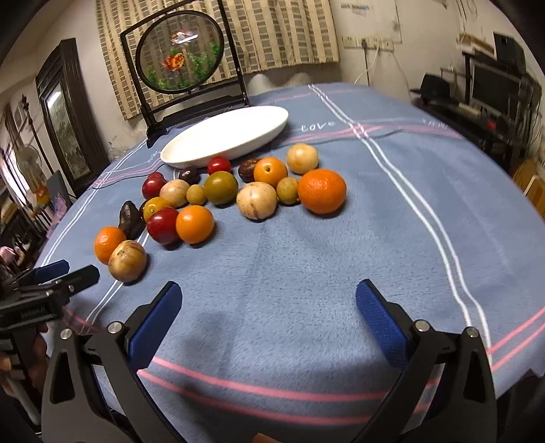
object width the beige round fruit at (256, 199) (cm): 3.8
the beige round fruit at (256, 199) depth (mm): 189
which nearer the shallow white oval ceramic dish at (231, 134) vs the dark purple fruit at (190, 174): dark purple fruit
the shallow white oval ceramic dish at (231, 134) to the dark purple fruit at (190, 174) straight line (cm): 16.9
